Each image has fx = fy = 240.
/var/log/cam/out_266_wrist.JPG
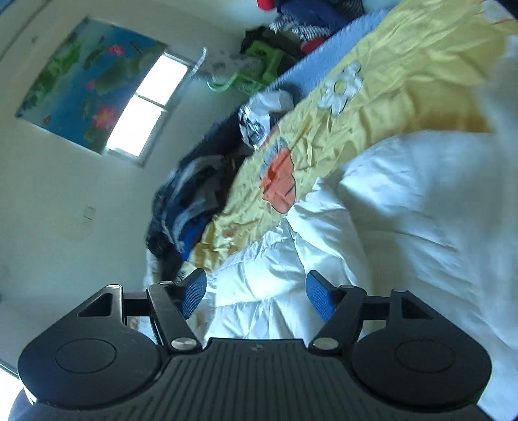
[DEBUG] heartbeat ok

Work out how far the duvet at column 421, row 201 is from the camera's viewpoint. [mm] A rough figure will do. 148 millimetres
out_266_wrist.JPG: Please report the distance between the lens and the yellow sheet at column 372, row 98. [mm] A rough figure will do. 254 millimetres
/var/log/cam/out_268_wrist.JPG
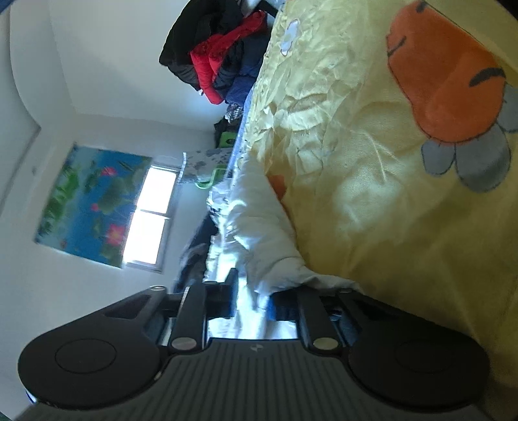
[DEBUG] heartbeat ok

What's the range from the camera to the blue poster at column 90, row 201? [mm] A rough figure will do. 2094 millimetres
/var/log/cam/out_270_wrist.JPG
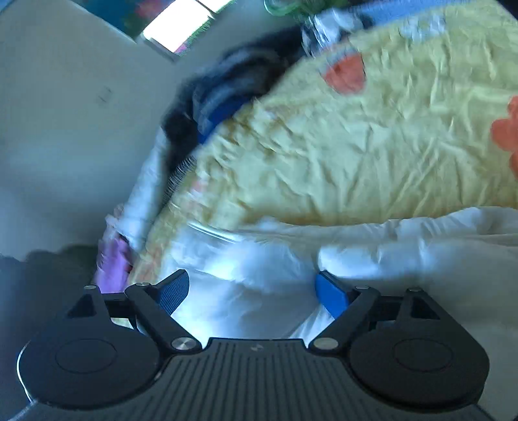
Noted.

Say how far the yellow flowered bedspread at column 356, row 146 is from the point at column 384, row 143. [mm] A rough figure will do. 35 millimetres
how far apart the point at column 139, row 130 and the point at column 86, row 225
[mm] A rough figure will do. 999 millimetres
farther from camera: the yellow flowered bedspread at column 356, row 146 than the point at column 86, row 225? Nope
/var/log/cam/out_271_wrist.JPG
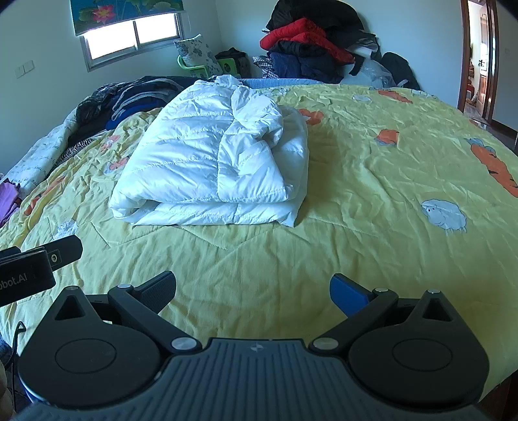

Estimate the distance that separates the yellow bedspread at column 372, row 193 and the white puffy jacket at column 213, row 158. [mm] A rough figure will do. 211 millimetres
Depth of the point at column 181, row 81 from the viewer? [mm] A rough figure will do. 980 millimetres
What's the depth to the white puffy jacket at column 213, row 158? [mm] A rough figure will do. 275 millimetres
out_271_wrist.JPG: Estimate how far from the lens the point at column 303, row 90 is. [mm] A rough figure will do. 723 millimetres
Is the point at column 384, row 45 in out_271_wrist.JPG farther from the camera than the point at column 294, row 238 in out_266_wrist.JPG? Yep
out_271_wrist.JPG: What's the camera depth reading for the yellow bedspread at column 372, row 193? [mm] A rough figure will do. 301 millimetres
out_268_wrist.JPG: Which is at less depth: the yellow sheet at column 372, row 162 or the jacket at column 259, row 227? The yellow sheet
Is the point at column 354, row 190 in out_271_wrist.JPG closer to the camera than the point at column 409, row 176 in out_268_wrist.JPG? Nope
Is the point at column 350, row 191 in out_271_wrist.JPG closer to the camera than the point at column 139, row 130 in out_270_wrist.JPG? Yep
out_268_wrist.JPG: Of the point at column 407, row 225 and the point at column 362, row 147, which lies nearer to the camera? The point at column 407, row 225
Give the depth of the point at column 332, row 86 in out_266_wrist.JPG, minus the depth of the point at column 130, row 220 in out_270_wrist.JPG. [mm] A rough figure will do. -588 millimetres
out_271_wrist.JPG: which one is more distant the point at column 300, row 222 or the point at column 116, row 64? The point at column 116, row 64
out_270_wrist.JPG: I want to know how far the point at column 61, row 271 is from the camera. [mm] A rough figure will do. 1316 millimetres
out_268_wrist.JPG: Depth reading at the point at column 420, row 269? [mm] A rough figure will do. 65 millimetres
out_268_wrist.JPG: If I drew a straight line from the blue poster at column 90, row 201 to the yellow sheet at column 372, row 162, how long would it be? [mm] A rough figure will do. 2674 millimetres
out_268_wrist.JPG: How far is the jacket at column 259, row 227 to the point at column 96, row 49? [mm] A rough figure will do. 2654 millimetres
